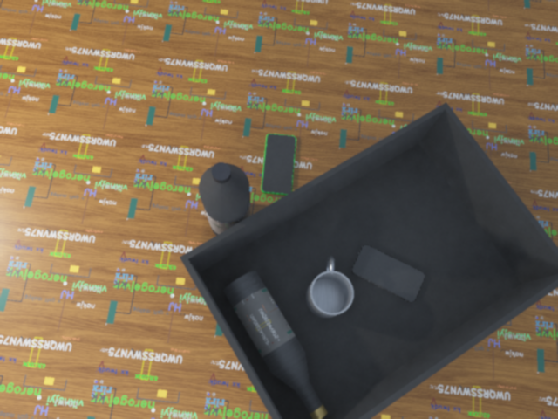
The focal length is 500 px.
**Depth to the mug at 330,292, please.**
1.036 metres

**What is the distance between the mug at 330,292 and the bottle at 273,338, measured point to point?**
0.169 metres

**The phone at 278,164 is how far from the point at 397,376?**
0.502 metres

